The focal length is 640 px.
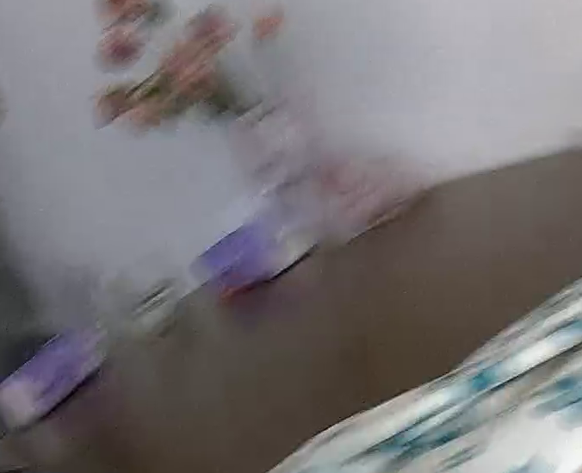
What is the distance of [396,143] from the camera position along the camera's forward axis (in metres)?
1.020

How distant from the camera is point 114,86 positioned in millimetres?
1236

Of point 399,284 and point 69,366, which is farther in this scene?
point 69,366

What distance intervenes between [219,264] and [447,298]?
1.610ft

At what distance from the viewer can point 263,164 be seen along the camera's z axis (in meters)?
1.127

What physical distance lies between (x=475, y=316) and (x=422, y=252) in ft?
0.740

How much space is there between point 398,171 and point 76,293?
75.54 inches

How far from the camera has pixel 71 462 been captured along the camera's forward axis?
613mm

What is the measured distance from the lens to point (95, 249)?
2.167 metres

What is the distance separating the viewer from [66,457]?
0.641 meters

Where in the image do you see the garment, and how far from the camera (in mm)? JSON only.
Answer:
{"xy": [579, 377], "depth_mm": 253}

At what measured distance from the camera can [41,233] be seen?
2522mm

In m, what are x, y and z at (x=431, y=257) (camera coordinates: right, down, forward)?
(0.137, 0.019, 0.619)

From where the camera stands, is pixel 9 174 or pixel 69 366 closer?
pixel 69 366

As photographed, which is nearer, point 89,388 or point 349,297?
point 349,297

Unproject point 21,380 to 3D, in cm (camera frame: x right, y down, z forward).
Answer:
(-40.6, 18.7, 88.0)

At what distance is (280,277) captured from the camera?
2.889 feet

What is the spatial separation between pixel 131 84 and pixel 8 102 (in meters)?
1.247
